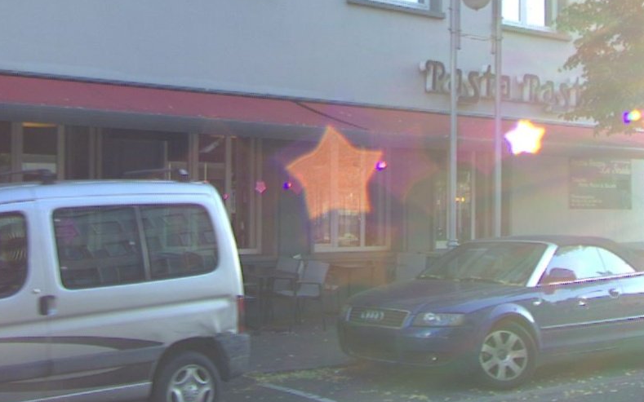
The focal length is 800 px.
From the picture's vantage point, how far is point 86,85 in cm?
908

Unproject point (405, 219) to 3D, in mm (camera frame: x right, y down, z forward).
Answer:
(1291, 295, 13460)

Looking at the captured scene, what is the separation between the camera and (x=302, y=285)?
10773 millimetres

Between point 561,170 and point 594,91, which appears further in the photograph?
point 561,170

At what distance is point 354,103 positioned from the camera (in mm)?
12124

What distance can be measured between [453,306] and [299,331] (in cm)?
285

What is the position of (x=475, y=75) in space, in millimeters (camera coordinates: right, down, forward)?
(2582, -2083, 14556)

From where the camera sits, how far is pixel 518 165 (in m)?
15.4

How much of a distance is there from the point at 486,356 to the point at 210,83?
5250 mm

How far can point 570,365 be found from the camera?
28.6ft

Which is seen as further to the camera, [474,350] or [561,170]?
[561,170]

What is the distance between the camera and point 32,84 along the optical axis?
855 cm

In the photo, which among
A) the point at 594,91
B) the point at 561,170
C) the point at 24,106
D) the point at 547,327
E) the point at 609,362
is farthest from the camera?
the point at 561,170

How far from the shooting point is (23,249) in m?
5.00

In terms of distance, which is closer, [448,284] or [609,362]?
[448,284]

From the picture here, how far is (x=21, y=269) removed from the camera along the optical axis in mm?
4760

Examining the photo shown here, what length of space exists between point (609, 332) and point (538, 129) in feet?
16.8

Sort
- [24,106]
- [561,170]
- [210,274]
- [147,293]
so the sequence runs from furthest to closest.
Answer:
[561,170]
[24,106]
[210,274]
[147,293]

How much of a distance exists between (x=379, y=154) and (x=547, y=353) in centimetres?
587

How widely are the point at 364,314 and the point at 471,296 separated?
3.18 ft

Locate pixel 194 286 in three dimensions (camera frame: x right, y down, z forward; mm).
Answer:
(-926, 602, 5776)

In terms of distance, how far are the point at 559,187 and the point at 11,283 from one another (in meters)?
13.0

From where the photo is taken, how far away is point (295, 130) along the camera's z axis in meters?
9.65
